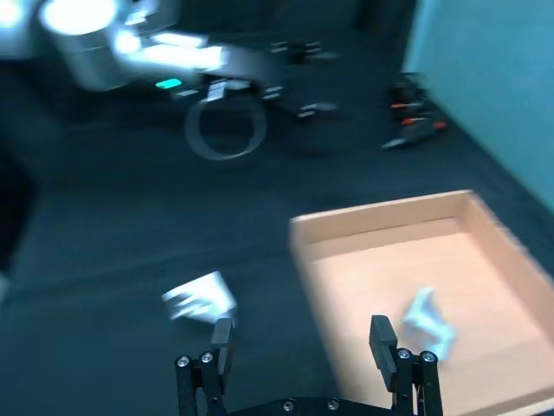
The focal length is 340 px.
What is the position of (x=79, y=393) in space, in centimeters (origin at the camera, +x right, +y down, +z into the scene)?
(-14.7, 13.8, 25.2)

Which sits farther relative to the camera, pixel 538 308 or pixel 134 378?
pixel 538 308

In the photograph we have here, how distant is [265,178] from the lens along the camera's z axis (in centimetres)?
42.2

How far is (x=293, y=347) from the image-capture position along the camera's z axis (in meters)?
0.282

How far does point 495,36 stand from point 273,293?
798 millimetres

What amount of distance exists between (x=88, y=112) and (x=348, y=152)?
38.0 centimetres

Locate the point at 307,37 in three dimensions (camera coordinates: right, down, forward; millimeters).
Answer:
(66, -361, 716)

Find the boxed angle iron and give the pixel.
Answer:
[428,321]

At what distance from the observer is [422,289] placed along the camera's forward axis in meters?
0.328

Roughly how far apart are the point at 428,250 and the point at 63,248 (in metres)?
0.375

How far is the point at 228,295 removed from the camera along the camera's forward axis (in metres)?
0.312

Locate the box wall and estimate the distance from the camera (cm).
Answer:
(381, 222), 36.5 cm

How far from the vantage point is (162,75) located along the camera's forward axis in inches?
14.08

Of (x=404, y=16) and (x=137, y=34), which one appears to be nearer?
(x=137, y=34)

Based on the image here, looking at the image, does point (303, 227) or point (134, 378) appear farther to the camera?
point (303, 227)

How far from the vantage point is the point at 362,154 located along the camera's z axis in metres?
0.464

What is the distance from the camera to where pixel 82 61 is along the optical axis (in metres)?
0.336

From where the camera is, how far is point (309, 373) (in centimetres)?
27.0

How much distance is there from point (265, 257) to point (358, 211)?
10.5 cm
